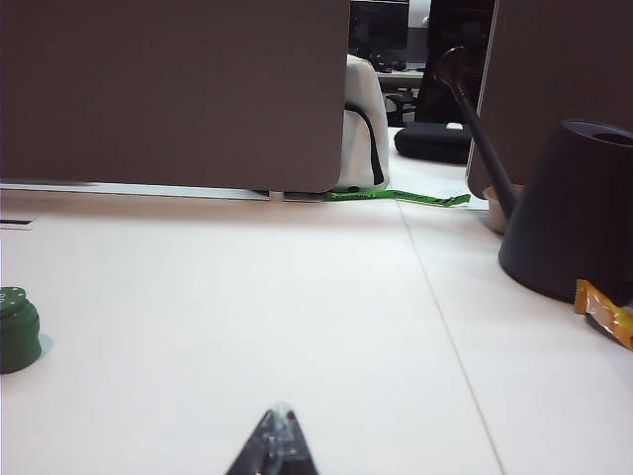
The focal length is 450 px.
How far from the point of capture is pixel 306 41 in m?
0.621

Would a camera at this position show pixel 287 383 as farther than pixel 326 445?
Yes

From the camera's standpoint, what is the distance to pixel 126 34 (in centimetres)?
61.8

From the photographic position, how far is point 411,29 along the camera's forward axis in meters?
3.736

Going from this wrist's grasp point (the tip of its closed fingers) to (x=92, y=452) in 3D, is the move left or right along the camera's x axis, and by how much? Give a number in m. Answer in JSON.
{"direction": "left", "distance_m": 0.137}

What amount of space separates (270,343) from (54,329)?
0.193 meters

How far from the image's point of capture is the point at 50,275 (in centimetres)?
48.6

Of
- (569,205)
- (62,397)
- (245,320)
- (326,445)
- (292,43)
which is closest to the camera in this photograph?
(326,445)

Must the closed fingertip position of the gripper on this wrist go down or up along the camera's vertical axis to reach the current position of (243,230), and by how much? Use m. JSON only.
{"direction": "up", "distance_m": 0.046}

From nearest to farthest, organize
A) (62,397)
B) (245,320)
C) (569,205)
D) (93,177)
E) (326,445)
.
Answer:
(326,445) < (62,397) < (245,320) < (569,205) < (93,177)

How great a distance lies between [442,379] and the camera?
36.4 centimetres

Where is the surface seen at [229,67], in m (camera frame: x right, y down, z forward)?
(-0.130, -0.237, 0.636)

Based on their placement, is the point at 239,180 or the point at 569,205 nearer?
the point at 569,205

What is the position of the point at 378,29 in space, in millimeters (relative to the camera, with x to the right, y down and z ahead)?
(455, -1677, 3661)

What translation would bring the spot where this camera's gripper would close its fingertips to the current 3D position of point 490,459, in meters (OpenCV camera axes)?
(0.119, 0.109, 0.200)

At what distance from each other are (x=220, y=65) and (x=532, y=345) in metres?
0.527

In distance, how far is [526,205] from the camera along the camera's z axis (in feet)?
1.688

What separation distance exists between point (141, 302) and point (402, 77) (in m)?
3.419

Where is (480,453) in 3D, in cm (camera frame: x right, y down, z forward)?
(10.5, 14.4, 30.0)

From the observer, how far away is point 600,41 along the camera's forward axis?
0.612 m

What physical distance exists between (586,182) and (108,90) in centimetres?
62.4

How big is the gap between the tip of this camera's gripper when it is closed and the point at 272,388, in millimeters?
264

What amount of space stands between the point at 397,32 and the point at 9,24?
11.475 feet

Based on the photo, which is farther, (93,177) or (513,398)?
(93,177)

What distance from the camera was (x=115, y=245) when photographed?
1.833ft

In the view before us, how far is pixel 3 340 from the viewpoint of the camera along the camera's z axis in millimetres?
341

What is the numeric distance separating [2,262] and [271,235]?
309 mm
